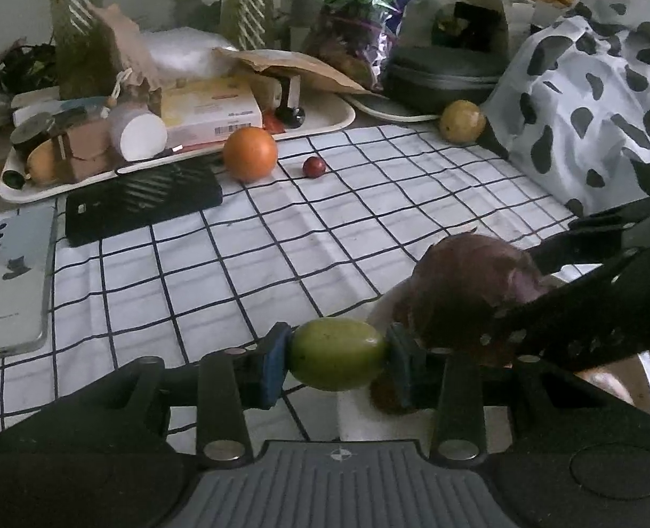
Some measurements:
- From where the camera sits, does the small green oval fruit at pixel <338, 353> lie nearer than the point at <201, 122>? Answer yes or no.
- Yes
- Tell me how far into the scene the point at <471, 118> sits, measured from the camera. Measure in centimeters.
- 43.7 centimeters
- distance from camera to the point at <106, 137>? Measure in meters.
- 0.332 meters
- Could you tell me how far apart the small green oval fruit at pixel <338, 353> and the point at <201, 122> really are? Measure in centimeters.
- 33.5 centimeters
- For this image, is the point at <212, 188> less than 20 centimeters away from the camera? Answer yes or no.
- No
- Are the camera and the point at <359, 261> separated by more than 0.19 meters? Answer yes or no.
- Yes
